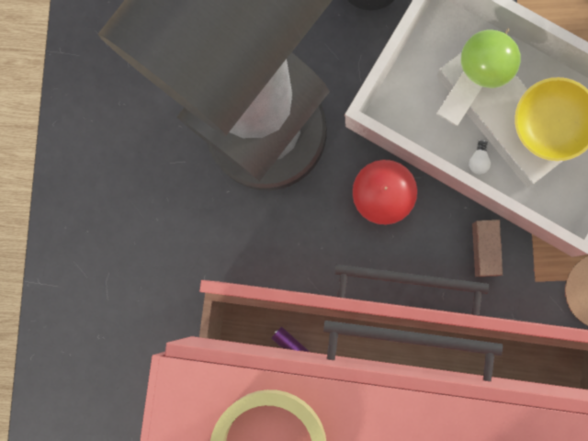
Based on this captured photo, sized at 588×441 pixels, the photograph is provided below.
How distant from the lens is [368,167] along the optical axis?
1.045m

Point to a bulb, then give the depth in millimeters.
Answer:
(480, 159), 1062 millimeters

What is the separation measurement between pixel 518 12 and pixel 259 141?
0.338 meters

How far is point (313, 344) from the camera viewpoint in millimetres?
1076

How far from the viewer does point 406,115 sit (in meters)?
1.095

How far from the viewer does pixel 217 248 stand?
1101 millimetres

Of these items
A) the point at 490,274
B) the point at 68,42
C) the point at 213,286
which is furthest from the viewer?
the point at 68,42

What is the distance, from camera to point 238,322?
108.3 centimetres

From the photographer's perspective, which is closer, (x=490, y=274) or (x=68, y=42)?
(x=490, y=274)

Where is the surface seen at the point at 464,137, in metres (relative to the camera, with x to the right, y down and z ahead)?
(0.198, -0.096, 1.088)

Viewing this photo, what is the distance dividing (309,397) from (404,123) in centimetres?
41.0

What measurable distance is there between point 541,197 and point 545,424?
0.359 m

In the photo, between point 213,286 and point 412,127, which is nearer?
point 213,286

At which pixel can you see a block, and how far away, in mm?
(458, 100), 1040 mm

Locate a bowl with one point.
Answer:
[558,118]

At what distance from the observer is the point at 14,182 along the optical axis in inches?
77.46

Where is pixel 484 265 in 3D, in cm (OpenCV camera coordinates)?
(21.1, 5.0, 103.7)

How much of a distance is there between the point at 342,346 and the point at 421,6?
1.284 feet

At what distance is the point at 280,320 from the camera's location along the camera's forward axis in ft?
3.544

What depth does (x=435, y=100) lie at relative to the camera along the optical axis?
1094mm
